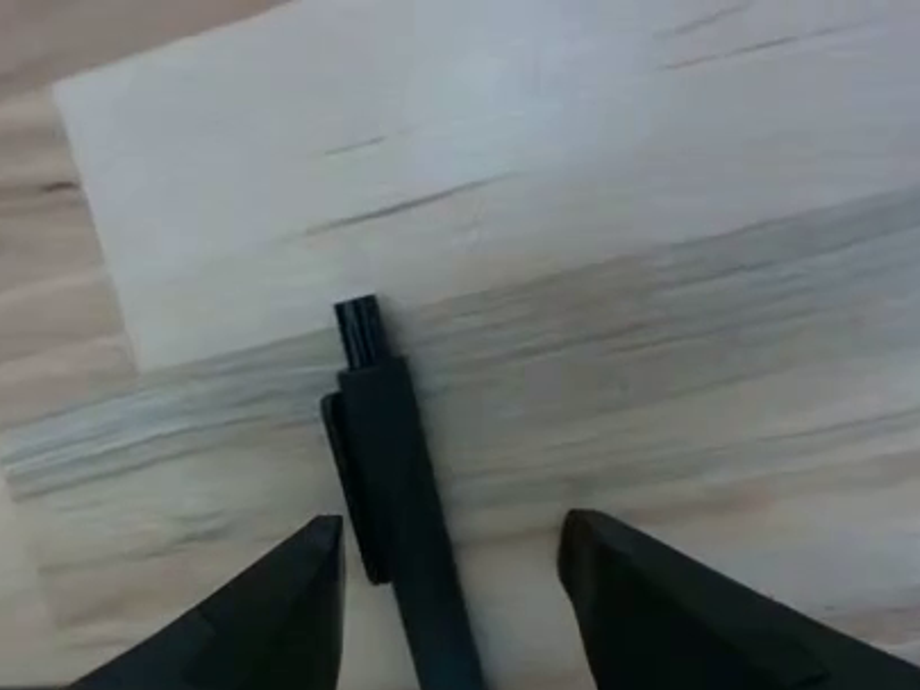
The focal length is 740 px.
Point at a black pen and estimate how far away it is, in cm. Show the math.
Location: (371, 411)
Edges: (370, 574), (451, 553)
Apparent size = √((451 - 370)² + (574 - 553)²) = 84 px
True size ≈ 1.3 cm
Depth = focal length · true size / apparent size = 740 · 1.3 / 84 = 11.5 cm
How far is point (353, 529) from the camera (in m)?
0.114
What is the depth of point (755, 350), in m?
0.104
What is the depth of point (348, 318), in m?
0.106
